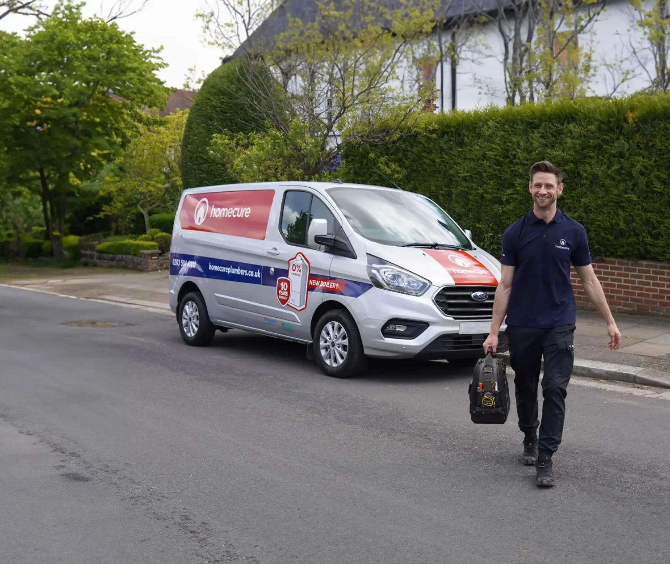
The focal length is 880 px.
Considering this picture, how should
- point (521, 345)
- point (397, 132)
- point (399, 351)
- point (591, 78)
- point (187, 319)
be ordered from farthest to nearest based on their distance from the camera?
point (591, 78), point (397, 132), point (187, 319), point (399, 351), point (521, 345)

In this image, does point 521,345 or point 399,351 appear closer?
point 521,345

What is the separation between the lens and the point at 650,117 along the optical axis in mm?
12242

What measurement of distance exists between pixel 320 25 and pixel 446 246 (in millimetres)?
10349

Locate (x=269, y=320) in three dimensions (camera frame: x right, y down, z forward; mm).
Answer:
(-732, 432, 9906)

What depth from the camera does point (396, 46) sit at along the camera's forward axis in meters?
21.1

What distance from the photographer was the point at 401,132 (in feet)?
50.6

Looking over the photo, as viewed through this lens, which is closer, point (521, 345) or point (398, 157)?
point (521, 345)

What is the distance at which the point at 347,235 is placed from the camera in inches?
357

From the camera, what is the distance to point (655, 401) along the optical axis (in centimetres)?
783

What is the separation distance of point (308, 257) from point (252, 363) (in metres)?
1.44

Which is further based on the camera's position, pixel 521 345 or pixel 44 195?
pixel 44 195

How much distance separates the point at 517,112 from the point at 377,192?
4882 mm

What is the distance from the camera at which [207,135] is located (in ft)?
72.8

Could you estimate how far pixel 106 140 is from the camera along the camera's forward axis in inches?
1130

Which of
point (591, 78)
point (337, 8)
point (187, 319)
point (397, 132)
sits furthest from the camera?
point (337, 8)

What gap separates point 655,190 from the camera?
12.2 metres

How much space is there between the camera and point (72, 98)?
26.7 meters

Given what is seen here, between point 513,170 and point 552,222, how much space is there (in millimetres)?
8835

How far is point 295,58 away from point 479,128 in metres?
4.08

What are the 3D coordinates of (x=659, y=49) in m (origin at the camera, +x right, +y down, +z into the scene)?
(6.62, -4.74, 18.05)

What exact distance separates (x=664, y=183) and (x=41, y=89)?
20182 mm

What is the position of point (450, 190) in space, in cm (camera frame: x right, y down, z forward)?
(198, -157, 1510)
